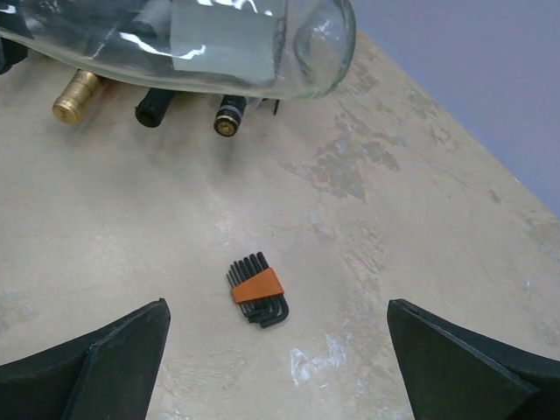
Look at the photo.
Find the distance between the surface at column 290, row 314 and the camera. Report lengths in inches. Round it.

about 15 in

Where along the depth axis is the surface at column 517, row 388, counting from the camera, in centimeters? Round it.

about 7 cm

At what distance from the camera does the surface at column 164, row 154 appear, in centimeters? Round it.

about 47 cm

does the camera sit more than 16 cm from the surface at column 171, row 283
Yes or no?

yes

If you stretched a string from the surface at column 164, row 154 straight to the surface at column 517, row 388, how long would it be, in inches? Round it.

about 18 in

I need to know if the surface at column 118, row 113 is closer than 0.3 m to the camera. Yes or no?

no

